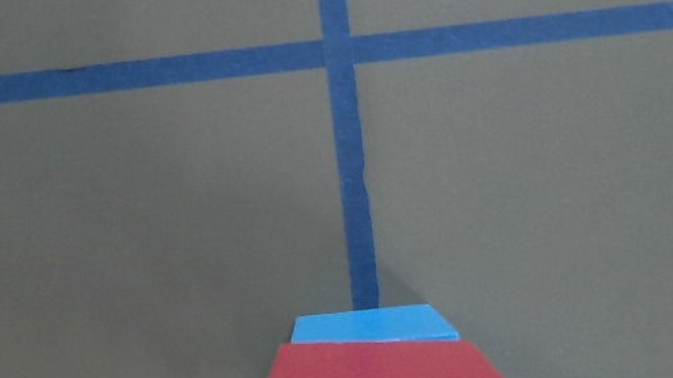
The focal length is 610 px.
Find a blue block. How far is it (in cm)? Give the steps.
Pixel: (405, 323)
Opposite edges: (294, 326), (447, 321)
Span in the image = sqrt((447 - 294)**2 + (326 - 321)**2) = 153 px
Physical span ~ 5.0 cm
Distance = focal length * physical span / span in the image = 610 * 5.0 / 153 = 19.9 cm
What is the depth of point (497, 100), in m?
0.220
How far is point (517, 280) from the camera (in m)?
0.220
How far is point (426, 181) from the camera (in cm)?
21.9
